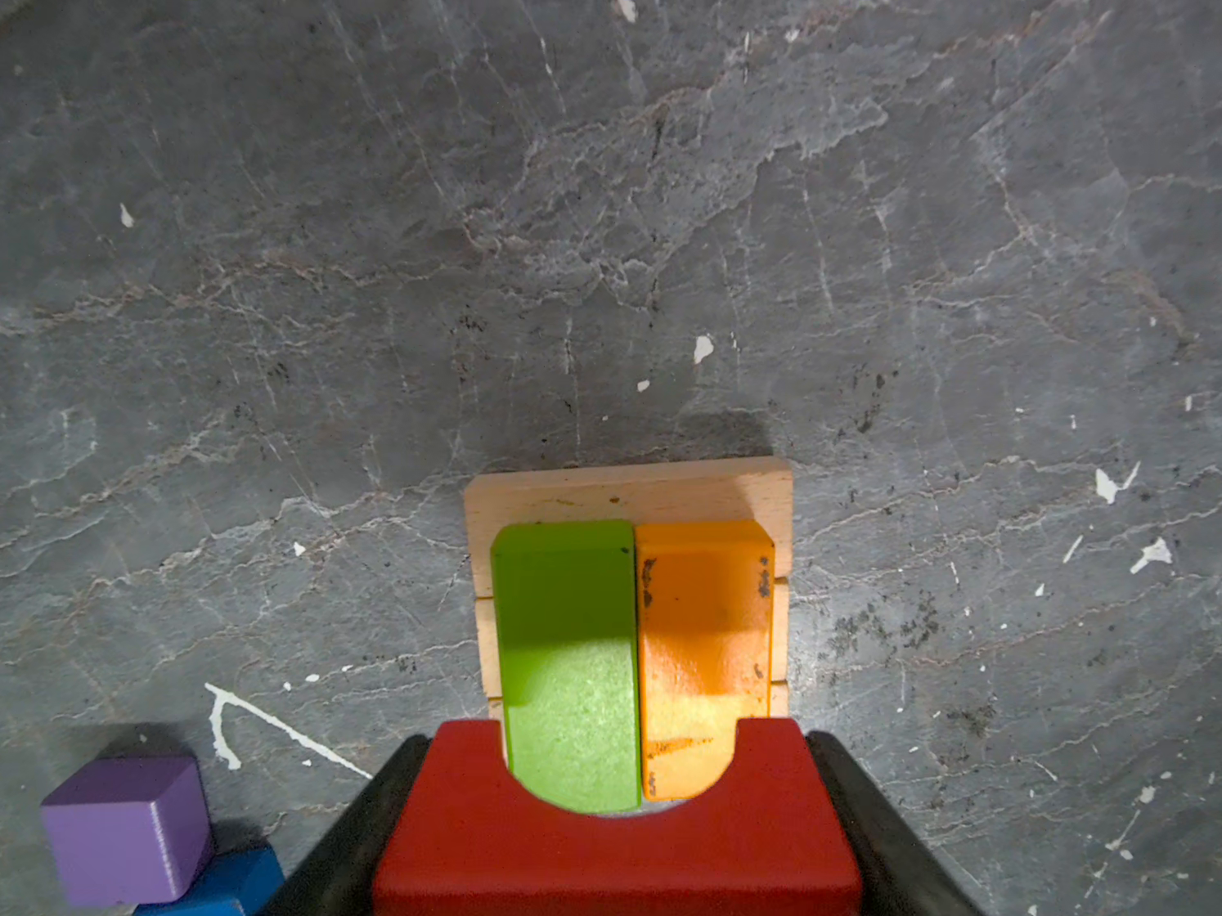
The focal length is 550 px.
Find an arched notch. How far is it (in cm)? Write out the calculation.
Location: (617, 854)
Endpoints: (387, 847), (850, 847)
Span in the image = 850 − 387 = 463 px
True span ≈ 5.9 cm
Distance from the camera = focal length × true span ÷ span in the image = 550 × 5.9 ÷ 463 = 7.0 cm
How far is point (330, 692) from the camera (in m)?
0.149
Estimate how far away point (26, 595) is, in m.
0.141
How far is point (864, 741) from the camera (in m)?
0.157
